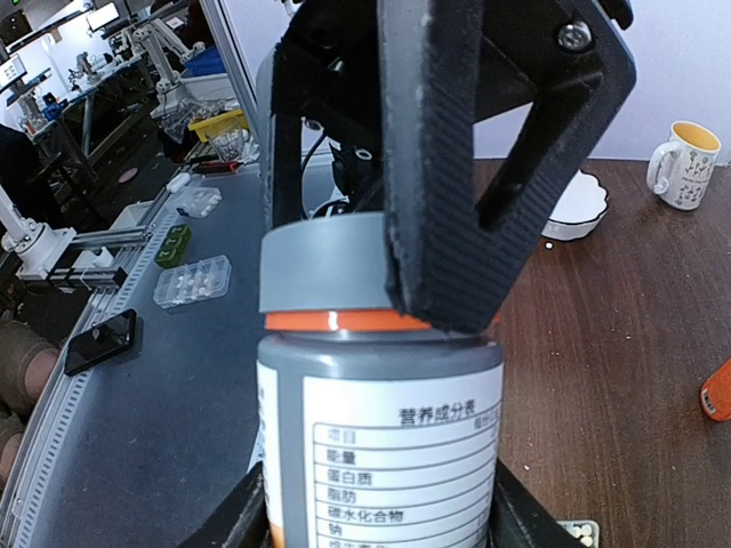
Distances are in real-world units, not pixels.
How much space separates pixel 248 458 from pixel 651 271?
0.551 meters

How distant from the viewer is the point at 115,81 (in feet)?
10.199

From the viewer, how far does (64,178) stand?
2.244 meters

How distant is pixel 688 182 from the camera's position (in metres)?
0.437

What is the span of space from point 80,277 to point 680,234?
1.066m

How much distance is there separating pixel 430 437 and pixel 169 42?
134.0 centimetres

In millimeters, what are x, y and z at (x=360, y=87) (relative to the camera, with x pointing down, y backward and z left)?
(-61, -120, 4)

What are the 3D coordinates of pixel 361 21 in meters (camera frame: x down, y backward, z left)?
(-0.071, -0.095, 0.003)

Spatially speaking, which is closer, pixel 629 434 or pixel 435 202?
pixel 435 202

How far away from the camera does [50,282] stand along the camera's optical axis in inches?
26.21

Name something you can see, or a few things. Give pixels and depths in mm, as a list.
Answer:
- mug [685,163]: 422 mm

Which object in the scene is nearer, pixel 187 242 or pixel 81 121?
pixel 187 242

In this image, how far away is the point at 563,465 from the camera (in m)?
0.311

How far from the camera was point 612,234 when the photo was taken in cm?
47.9

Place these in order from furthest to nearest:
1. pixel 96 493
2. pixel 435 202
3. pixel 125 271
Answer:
1. pixel 125 271
2. pixel 96 493
3. pixel 435 202

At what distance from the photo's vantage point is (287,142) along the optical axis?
0.351 feet

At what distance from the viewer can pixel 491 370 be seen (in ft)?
0.205

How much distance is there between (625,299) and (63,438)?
0.808 meters
